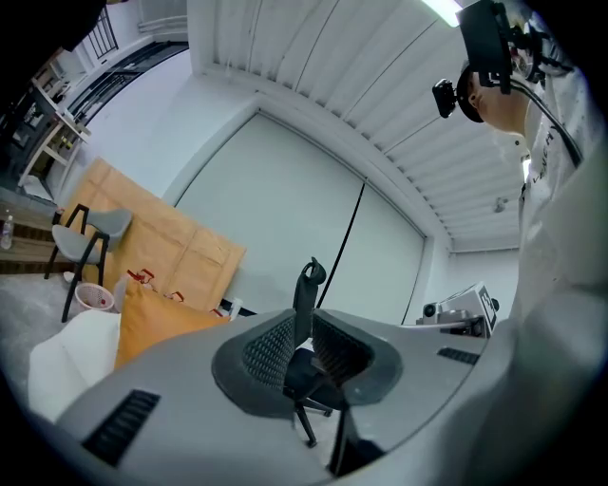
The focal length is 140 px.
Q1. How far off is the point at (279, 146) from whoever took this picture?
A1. Approximately 1.49 m

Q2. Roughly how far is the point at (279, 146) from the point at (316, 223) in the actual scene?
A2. Approximately 1.01 m

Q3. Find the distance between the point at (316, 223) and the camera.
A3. Approximately 1.53 m

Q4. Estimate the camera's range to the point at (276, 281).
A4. Approximately 1.32 m

